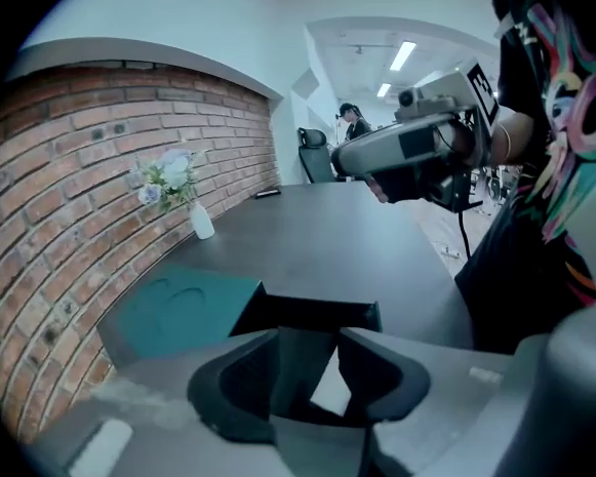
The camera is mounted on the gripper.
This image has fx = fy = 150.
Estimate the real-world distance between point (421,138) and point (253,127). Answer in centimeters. ~105.0 centimeters.
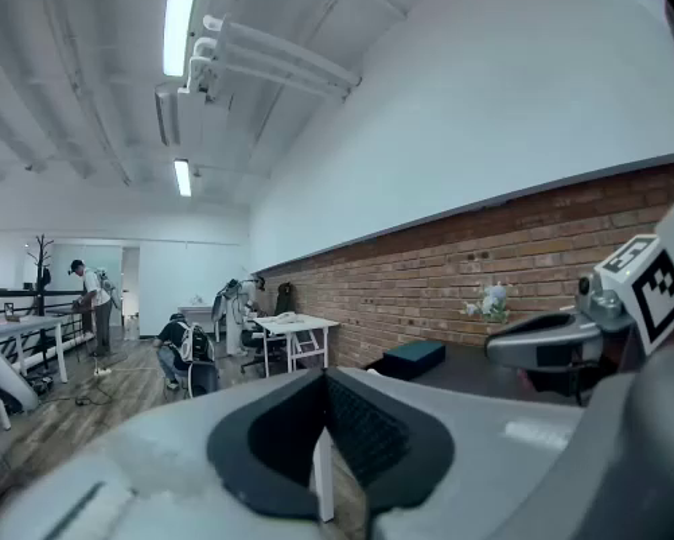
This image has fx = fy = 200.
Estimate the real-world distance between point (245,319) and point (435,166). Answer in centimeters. ~292.2 centimeters.
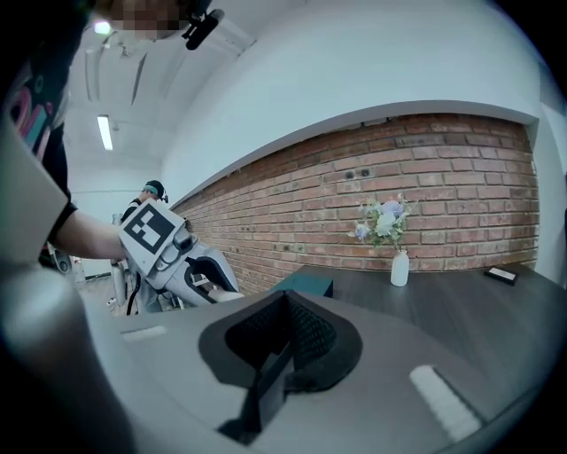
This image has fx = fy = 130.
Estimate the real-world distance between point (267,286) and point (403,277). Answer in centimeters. ~81.6 centimeters.
